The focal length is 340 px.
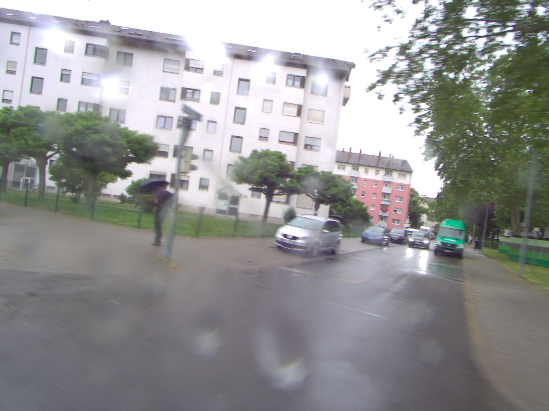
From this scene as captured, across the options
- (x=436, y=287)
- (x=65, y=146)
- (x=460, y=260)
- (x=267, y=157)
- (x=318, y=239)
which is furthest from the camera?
(x=460, y=260)

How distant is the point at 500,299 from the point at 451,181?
1266 inches

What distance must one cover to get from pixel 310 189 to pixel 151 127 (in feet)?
57.9

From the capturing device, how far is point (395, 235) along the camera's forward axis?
1417 inches

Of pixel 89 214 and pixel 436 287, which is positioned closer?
pixel 436 287

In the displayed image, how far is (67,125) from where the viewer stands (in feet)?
51.0

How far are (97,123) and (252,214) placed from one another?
749 inches

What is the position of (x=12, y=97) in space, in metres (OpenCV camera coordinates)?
(-25.00, -9.93, 34.08)

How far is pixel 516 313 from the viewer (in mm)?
7277

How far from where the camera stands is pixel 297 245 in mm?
13503

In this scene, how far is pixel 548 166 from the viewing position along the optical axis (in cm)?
2549

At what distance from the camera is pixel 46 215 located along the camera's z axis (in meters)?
14.0

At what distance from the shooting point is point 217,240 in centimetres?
1350

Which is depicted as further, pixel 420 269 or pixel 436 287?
pixel 420 269

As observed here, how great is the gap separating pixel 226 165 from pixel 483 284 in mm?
25668

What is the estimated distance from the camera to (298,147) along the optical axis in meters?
34.2

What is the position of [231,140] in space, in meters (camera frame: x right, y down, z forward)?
(-4.16, -6.16, 33.64)

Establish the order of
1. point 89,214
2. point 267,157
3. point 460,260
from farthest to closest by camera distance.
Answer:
point 460,260
point 267,157
point 89,214

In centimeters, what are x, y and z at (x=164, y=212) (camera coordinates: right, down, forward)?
(-330, 21, 1044)

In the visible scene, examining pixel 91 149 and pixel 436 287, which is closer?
pixel 436 287

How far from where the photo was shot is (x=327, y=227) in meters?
15.1

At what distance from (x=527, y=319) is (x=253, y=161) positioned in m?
16.5

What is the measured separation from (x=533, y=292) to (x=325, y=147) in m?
25.2
